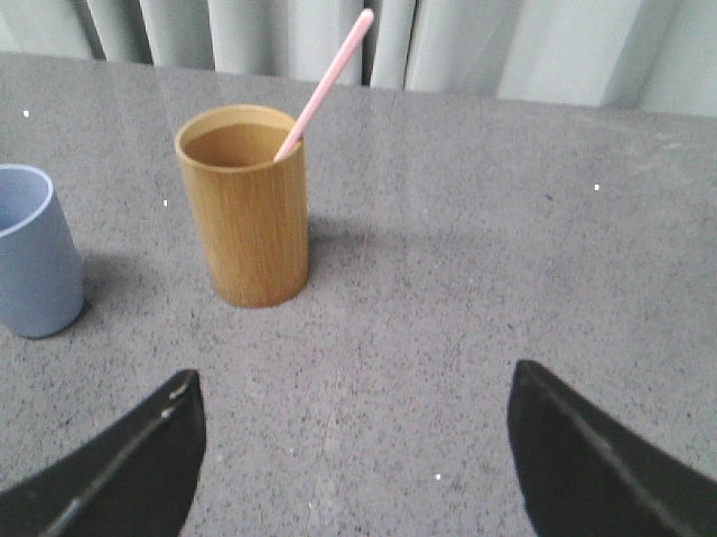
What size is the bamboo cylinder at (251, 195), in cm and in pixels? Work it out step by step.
Actual size ~ 14.6 cm
Edge pixels: (229, 107), (279, 302)
Apparent size = sqrt((279 - 229)**2 + (302 - 107)**2) = 201 px
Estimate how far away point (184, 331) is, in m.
0.407
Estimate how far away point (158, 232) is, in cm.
48.5
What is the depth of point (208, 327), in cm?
40.9
